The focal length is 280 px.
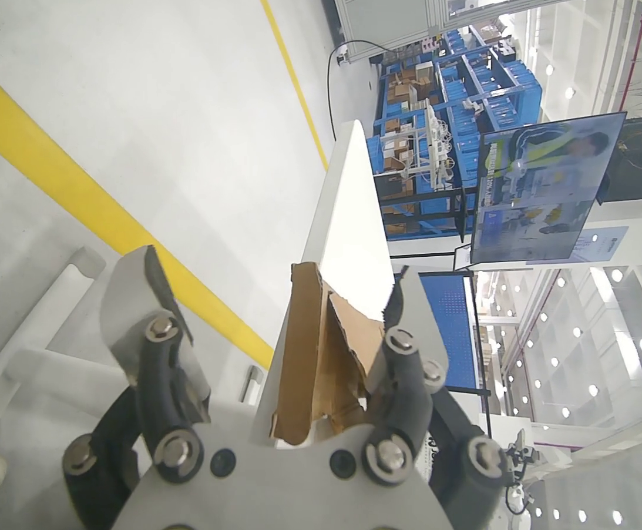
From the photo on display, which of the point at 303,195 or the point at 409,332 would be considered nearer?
the point at 409,332

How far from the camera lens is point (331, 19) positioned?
8.375 feet

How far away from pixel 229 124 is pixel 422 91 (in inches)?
189.35

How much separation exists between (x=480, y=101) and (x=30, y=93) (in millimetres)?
4479

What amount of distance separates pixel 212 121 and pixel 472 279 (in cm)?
387.1

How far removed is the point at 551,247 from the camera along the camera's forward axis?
261.1 cm

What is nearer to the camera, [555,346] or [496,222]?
[496,222]

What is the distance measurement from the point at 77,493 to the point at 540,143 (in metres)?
2.58

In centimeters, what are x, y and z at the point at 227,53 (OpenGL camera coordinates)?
(-37.2, 85.6, -107.1)

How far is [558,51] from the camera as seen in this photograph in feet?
14.56

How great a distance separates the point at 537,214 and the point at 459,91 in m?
2.86

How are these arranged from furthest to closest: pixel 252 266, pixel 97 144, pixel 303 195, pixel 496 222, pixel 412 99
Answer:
pixel 412 99
pixel 496 222
pixel 303 195
pixel 252 266
pixel 97 144

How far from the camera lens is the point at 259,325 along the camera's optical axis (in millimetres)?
1194

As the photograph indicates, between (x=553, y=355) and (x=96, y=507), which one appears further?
(x=553, y=355)

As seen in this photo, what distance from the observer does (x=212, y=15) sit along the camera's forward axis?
989mm

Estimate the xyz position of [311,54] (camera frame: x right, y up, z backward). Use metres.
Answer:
(-0.062, 1.534, -2.011)

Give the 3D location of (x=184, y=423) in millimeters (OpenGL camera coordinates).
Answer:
(-34, -40, -66)

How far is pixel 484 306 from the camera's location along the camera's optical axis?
546.4cm

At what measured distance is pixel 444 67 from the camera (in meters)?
4.91

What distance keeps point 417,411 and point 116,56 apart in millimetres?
969

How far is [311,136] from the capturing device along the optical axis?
6.223 feet

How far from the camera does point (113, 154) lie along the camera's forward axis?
0.62 meters

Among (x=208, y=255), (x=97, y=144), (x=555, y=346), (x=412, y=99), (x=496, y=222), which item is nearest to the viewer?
(x=97, y=144)
